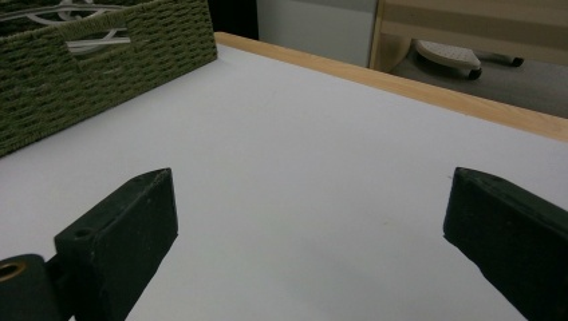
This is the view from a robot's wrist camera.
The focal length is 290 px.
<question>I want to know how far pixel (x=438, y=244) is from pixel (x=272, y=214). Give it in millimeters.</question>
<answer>approximately 144 millimeters</answer>
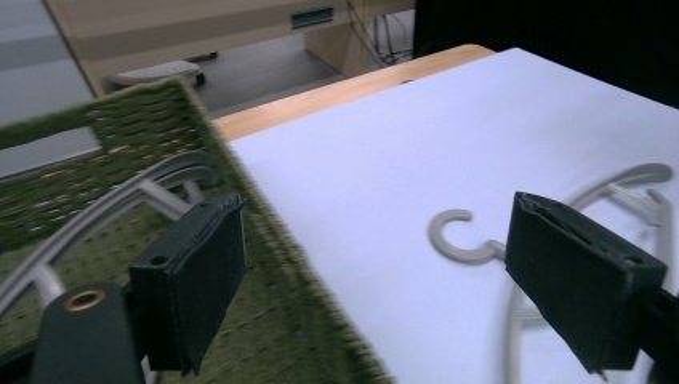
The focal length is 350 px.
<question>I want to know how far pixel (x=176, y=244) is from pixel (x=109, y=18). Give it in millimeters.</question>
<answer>approximately 1393 millimeters</answer>
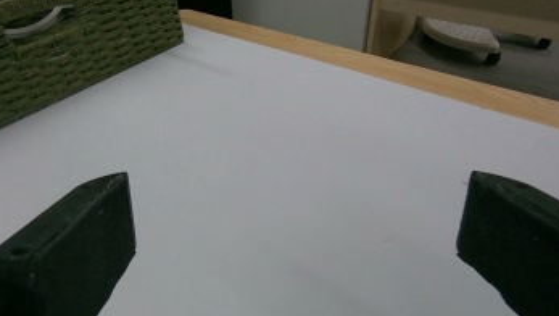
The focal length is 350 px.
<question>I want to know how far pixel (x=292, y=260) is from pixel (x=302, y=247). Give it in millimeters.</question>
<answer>approximately 13 millimeters</answer>
